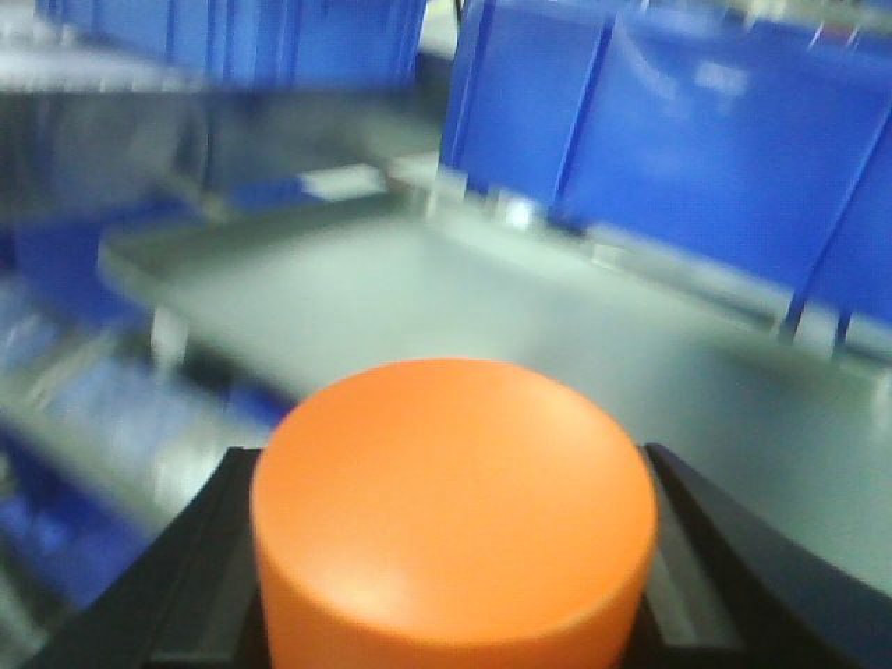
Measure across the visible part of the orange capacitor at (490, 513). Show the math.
Physical size: about 4.4 cm
Edge pixels: (252, 513), (655, 513)
Apparent size = 655 - 252 = 403 px
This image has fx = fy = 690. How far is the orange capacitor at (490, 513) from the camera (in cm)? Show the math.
Depth = focal length * physical size / apparent size = 690 * 4.4 / 403 = 7.5 cm
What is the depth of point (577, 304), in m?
0.410
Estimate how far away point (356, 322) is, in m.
0.335
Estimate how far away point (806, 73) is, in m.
0.460
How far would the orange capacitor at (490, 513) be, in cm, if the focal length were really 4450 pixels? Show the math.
Depth = focal length * physical size / apparent size = 4450 * 4.4 / 403 = 48.6 cm
